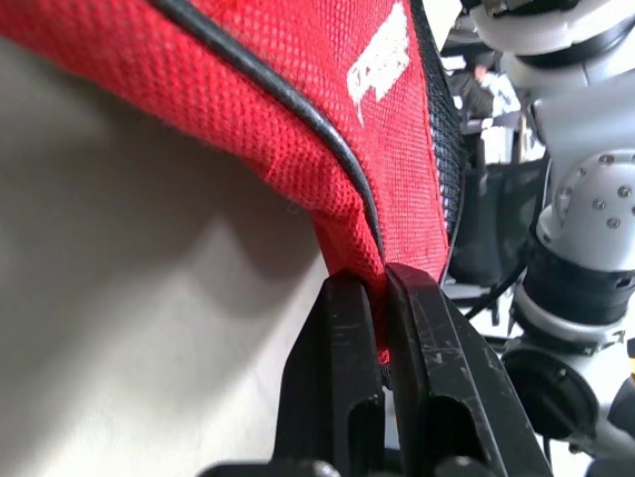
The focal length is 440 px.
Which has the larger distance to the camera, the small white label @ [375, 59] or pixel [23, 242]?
The small white label @ [375, 59].

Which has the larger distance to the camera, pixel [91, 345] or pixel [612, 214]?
Pixel [612, 214].

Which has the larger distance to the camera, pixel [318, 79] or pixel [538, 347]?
Pixel [538, 347].

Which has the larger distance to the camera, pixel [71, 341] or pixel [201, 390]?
Pixel [201, 390].

